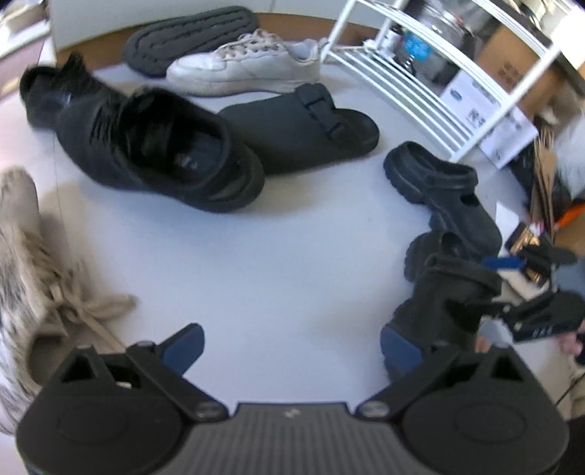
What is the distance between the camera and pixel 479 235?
1.241ft

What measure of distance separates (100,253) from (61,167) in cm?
17.3

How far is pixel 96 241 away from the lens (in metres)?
0.276

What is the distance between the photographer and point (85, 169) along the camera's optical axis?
0.276m

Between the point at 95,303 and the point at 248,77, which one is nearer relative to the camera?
the point at 95,303

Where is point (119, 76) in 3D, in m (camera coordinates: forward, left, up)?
(0.419, 0.343, 0.333)

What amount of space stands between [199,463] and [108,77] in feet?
2.079

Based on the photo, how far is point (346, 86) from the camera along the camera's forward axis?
595mm

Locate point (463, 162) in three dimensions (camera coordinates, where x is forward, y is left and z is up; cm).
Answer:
(61.3, -43.8, 20.1)

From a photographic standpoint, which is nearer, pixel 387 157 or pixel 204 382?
pixel 204 382

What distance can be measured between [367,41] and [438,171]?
0.594 m

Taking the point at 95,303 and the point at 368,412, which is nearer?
the point at 368,412

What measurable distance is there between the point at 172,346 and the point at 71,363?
42mm

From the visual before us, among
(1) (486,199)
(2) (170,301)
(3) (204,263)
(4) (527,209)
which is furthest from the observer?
(4) (527,209)

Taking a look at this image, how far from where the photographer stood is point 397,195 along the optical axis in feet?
1.494

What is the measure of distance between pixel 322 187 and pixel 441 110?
53.4cm

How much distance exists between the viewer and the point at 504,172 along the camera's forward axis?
70.9 cm

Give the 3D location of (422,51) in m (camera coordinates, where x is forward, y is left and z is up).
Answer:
(0.688, -0.411, 0.608)

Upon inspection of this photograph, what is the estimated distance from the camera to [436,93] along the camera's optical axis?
0.793 meters

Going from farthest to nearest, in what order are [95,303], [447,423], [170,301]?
[170,301] > [95,303] > [447,423]

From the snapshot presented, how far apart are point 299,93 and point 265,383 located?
37.0cm

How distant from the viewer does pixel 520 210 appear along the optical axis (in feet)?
2.101

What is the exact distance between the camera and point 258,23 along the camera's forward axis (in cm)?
49.1
